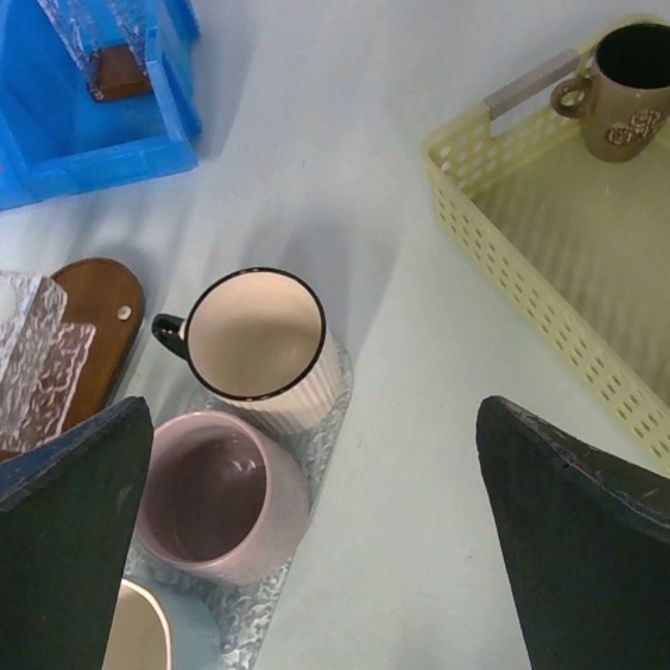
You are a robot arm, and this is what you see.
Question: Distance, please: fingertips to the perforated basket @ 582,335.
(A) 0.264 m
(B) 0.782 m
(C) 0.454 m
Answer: (A)

